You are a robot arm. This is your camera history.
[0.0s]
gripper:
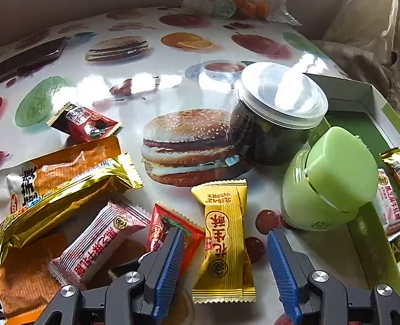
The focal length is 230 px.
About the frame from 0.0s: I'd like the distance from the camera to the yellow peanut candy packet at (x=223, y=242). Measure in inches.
4.8
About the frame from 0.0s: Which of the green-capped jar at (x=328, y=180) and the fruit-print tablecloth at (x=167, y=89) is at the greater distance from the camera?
fruit-print tablecloth
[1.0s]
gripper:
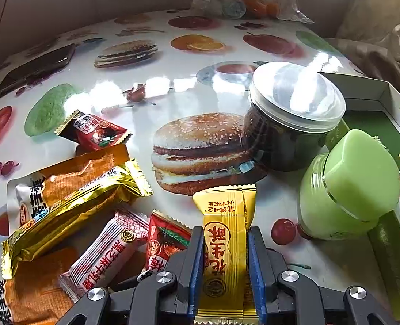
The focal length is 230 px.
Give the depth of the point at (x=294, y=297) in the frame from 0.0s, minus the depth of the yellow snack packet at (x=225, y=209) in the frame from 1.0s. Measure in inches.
-2.1
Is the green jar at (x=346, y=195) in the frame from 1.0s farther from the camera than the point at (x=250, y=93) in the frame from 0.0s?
no
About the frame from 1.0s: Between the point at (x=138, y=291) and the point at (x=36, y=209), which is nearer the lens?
point at (x=138, y=291)
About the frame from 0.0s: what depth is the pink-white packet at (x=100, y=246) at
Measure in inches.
4.5
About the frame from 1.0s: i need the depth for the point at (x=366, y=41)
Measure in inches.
18.4
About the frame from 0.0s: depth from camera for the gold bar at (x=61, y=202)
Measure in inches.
4.8
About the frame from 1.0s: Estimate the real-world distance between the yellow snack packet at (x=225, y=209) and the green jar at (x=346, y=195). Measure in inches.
2.5
